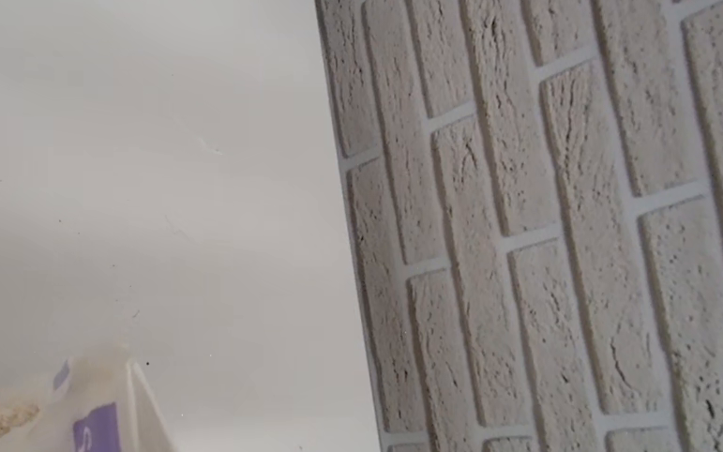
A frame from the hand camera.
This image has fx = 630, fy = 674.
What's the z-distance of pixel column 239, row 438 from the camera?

approx. 41.2 cm

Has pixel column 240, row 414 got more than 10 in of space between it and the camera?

yes

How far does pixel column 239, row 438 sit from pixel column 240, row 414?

approx. 1.6 cm

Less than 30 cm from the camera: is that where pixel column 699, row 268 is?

no

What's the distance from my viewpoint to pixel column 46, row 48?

approx. 35.8 cm

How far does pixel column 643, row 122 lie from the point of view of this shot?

approx. 57.2 cm

